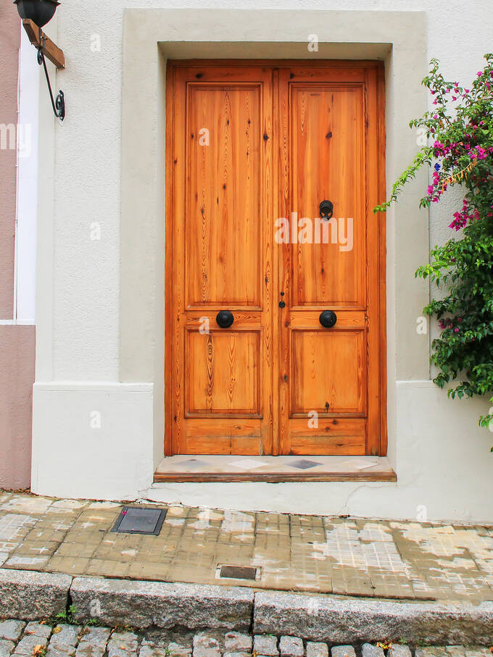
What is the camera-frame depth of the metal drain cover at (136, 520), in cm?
421.1
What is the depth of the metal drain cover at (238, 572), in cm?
365.6
